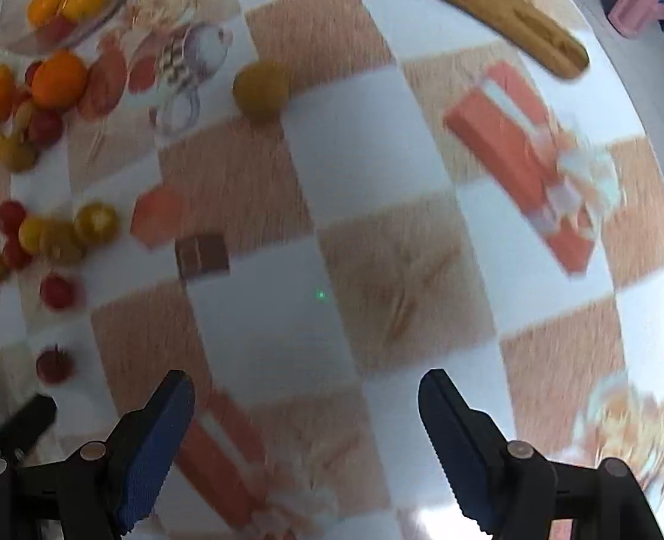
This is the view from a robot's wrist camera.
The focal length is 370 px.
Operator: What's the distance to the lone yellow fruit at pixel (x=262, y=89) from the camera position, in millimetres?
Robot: Around 142 millimetres.
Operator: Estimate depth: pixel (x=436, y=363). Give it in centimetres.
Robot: Looks like 14.7 centimetres.
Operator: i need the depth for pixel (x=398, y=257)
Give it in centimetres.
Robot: That's 15.1 centimetres.
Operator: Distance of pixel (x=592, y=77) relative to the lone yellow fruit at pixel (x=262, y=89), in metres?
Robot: I'd say 0.170 metres.
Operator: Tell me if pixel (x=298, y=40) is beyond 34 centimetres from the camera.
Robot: No.
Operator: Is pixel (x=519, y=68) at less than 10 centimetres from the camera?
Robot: No.
